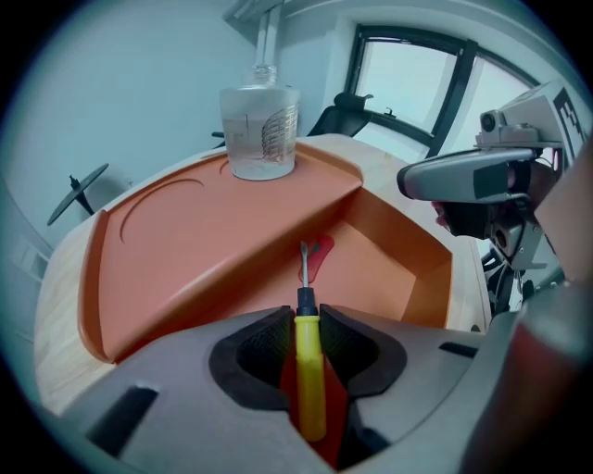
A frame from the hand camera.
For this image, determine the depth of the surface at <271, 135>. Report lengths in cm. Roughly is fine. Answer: 9 cm
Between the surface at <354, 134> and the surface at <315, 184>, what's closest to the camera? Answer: The surface at <315, 184>
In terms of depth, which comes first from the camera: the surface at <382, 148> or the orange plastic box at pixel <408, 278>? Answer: The orange plastic box at pixel <408, 278>
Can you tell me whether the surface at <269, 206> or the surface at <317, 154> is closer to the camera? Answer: The surface at <269, 206>
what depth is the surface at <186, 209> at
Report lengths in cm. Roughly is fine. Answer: 9 cm
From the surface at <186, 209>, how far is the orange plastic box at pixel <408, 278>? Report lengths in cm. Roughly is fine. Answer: 23 cm
